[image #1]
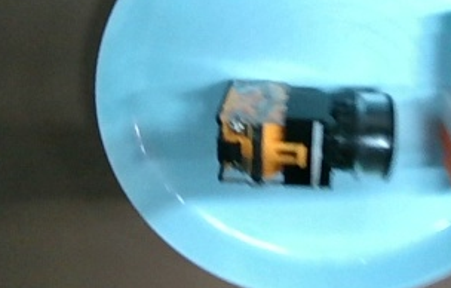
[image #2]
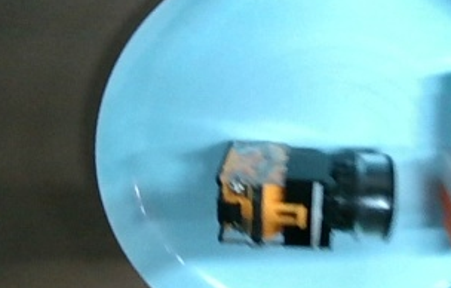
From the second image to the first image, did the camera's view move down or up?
down
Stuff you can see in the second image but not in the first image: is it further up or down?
up
